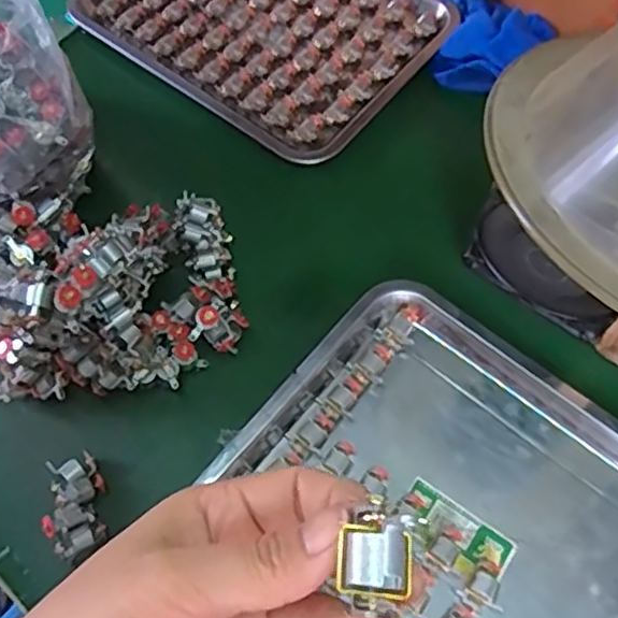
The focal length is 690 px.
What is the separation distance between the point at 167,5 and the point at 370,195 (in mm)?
308

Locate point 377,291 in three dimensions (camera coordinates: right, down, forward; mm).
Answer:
(55, -14, 551)

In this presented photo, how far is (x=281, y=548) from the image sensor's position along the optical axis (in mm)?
198

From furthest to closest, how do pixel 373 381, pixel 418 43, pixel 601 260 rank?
pixel 418 43, pixel 373 381, pixel 601 260

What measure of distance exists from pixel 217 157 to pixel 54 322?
23.3 cm

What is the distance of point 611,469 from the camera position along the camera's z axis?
0.50m

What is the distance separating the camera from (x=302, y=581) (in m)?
0.20

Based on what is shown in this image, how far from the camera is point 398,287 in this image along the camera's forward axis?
1.819ft

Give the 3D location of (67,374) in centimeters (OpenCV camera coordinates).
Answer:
(-17.7, 4.7, 50.3)

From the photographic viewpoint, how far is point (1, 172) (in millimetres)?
483

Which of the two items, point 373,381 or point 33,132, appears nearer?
point 33,132

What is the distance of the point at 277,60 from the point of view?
2.196 ft

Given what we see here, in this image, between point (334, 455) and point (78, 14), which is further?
point (78, 14)

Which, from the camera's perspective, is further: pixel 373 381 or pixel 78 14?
pixel 78 14

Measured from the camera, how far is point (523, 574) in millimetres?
484

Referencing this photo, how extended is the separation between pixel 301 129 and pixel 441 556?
1.256 feet

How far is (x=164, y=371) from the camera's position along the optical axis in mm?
512

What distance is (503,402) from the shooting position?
0.53 m

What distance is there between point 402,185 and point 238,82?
194 millimetres

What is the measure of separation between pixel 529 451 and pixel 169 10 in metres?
0.55

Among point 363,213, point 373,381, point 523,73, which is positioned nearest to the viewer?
point 523,73

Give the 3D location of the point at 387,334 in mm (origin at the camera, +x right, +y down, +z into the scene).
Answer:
(61, 20, 546)

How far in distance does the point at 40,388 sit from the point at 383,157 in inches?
13.90
